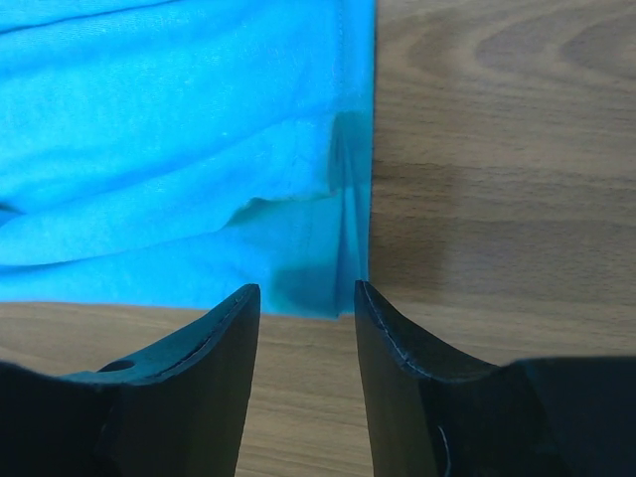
Relative to the end effector, the cloth at x=186, y=138 falls on the left.
The fingertips would come level with the cloth at x=186, y=138 after a forward move of 5.1 cm.
